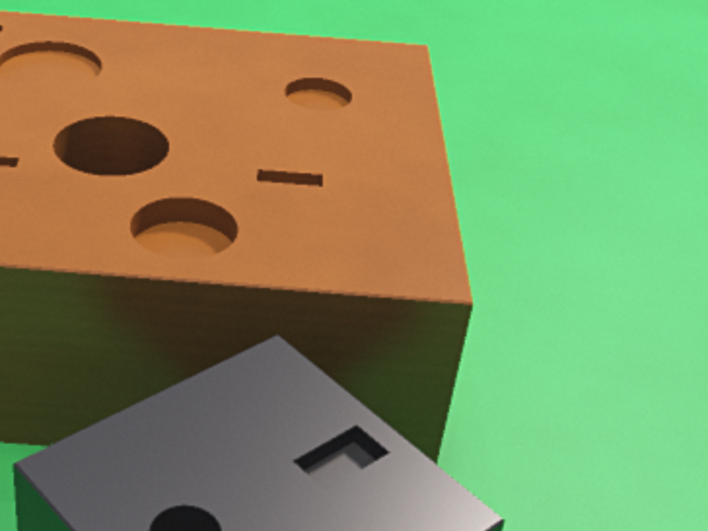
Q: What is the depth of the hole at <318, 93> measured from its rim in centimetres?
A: 0.4
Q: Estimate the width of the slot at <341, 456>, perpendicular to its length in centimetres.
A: 1.0
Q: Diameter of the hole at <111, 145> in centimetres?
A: 3.1
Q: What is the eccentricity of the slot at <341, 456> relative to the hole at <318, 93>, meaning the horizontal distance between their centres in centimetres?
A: 14.2
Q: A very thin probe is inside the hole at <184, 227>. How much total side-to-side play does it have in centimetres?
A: 2.6
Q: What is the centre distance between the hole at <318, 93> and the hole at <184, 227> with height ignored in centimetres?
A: 8.0
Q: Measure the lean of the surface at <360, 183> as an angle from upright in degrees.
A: 90
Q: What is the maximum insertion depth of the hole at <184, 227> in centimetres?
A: 0.8
